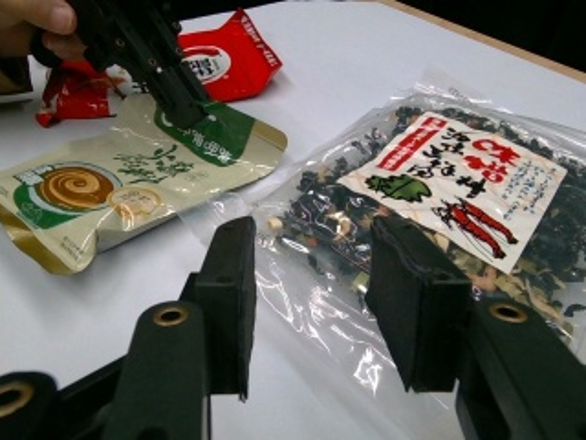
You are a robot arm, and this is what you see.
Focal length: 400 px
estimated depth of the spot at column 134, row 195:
23.4 cm
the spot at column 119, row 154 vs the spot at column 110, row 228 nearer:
the spot at column 110, row 228
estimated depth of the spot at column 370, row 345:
17.0 cm
